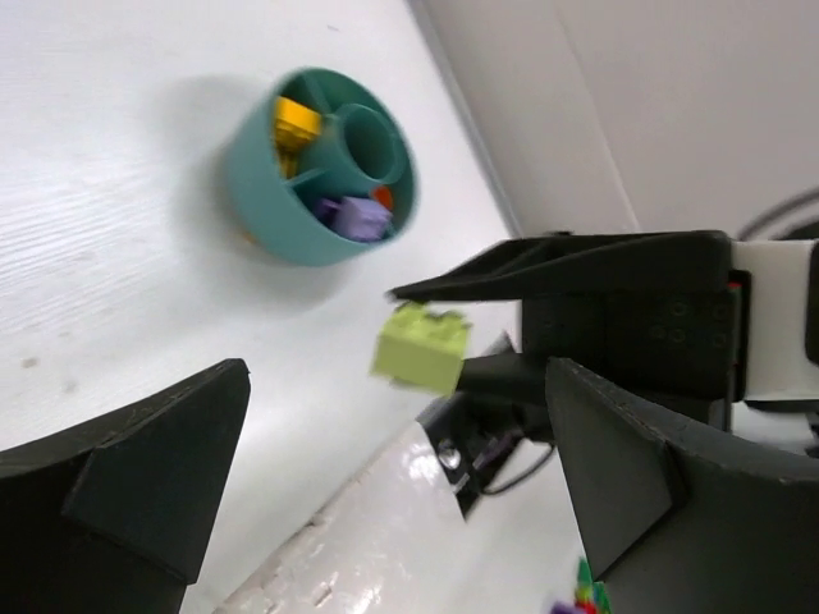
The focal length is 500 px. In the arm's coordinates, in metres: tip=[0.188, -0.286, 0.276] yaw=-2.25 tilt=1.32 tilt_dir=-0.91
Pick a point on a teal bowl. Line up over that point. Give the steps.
Teal bowl: at (275, 205)
Spot straight below the gripper: (133, 437)
Gap right in the image ≈ 0.047 m
Gap up in the image ≈ 0.161 m
Image right, in the arm's axes = (cos(yaw), sin(yaw)) = (cos(-2.25), sin(-2.25)) = (-0.628, -0.778)
Image up, in the arm's axes = (-sin(yaw), cos(yaw)) = (0.778, -0.628)
Move = gap right × image right + gap up × image up = 0.047 × (-0.628, -0.778) + 0.161 × (0.778, -0.628) = (0.096, -0.138) m
Goal = tip + move = (0.188, -0.286) + (0.096, -0.138) = (0.284, -0.424) m
Distance to move = √(0.096² + (-0.138)²) = 0.168 m
Lined up to begin with (within 0.02 m)? 0.168 ≥ 0.02, so no
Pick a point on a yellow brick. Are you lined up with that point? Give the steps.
Yellow brick: at (297, 120)
Spot straight below the gripper: (133, 437)
Gap right in the image ≈ 0.048 m
Gap up in the image ≈ 0.227 m
Image right, in the arm's axes = (cos(yaw), sin(yaw)) = (cos(-2.25), sin(-2.25)) = (-0.628, -0.778)
Image up, in the arm's axes = (-sin(yaw), cos(yaw)) = (0.778, -0.628)
Move = gap right × image right + gap up × image up = 0.048 × (-0.628, -0.778) + 0.227 × (0.778, -0.628) = (0.146, -0.180) m
Goal = tip + move = (0.188, -0.286) + (0.146, -0.180) = (0.334, -0.466) m
Distance to move = √(0.146² + (-0.180)²) = 0.232 m
Lined up (within 0.02 m)? 0.232 ≥ 0.02, so no
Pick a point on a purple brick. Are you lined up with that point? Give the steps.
Purple brick: at (352, 218)
Spot straight below the gripper: (133, 437)
Gap right in the image ≈ 0.098 m
Gap up in the image ≈ 0.162 m
Image right, in the arm's axes = (cos(yaw), sin(yaw)) = (cos(-2.25), sin(-2.25)) = (-0.628, -0.778)
Image up, in the arm's axes = (-sin(yaw), cos(yaw)) = (0.778, -0.628)
Move = gap right × image right + gap up × image up = 0.098 × (-0.628, -0.778) + 0.162 × (0.778, -0.628) = (0.064, -0.178) m
Goal = tip + move = (0.188, -0.286) + (0.064, -0.178) = (0.252, -0.464) m
Distance to move = √(0.064² + (-0.178)²) = 0.189 m
Lined up (within 0.02 m)? 0.189 ≥ 0.02, so no
